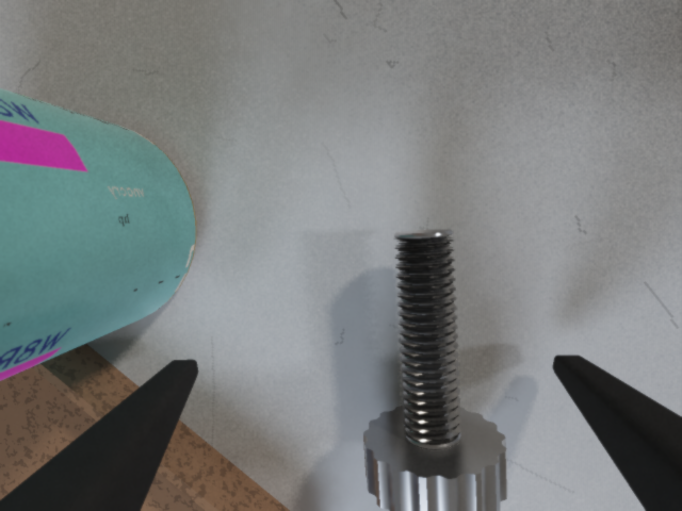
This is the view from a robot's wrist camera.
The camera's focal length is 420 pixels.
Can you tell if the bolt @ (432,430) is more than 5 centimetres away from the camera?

yes

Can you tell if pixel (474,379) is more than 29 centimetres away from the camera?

no

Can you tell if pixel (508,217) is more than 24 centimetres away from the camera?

no

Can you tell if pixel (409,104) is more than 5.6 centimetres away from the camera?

yes

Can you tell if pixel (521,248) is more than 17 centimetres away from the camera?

no

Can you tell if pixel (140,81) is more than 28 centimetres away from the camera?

no

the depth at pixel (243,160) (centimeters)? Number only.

13.2

